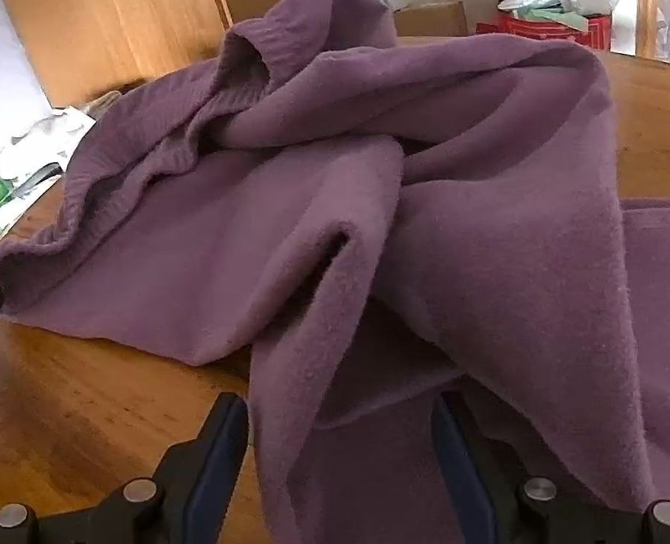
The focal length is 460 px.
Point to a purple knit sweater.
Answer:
[493,223]

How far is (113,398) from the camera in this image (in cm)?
17.9

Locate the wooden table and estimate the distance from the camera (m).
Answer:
[50,466], 0.158 m

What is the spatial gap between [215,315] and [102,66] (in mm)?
1231

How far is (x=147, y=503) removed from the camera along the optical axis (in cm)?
7.1

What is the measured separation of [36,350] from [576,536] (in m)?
0.259

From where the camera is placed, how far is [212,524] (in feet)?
0.258

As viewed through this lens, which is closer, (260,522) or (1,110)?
(260,522)

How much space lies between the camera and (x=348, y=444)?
13.8 cm

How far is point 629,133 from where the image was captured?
242 mm

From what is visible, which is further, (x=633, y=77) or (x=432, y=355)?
(x=633, y=77)

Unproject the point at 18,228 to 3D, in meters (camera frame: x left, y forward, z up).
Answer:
(0.283, 0.337, 0.041)

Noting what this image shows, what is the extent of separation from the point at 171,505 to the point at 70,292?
208 millimetres

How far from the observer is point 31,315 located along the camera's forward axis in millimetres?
234

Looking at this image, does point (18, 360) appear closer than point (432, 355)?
No

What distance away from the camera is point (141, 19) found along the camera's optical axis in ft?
3.019

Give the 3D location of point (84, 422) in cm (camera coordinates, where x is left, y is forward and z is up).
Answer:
(11.1, 17.2, -6.6)

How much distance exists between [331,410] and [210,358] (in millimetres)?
58

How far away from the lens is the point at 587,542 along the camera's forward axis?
57 millimetres
